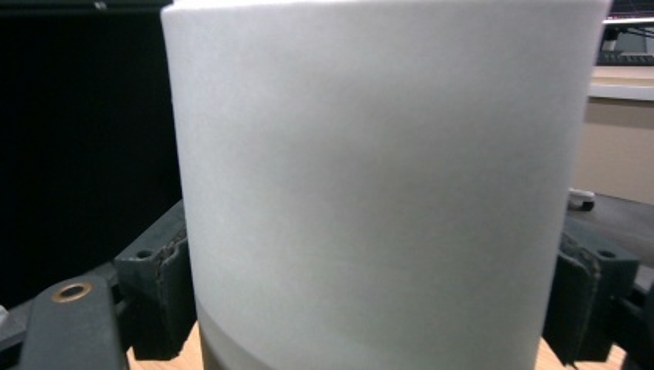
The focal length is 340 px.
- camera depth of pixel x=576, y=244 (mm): 69
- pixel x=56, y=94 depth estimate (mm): 1018
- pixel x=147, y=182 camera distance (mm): 1332
